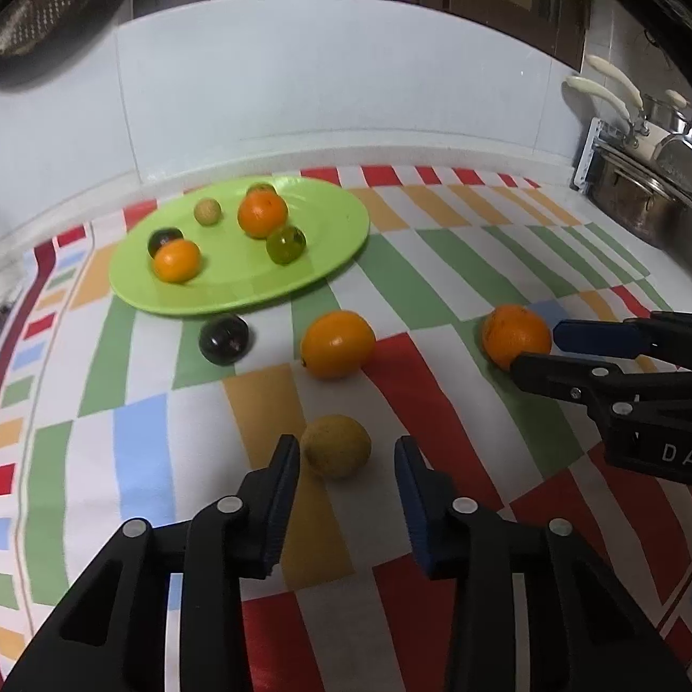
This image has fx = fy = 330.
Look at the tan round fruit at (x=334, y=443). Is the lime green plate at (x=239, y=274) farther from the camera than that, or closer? Farther.
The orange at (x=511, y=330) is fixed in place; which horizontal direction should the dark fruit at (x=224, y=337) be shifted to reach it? Right.
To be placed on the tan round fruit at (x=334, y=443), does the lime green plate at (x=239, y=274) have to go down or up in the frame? Down.
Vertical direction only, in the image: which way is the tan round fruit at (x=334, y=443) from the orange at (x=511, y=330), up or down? Down.
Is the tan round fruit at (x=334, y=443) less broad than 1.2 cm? No.
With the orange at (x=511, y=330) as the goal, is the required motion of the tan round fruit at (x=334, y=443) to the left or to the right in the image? Right.
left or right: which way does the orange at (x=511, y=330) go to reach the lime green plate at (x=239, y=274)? Left.
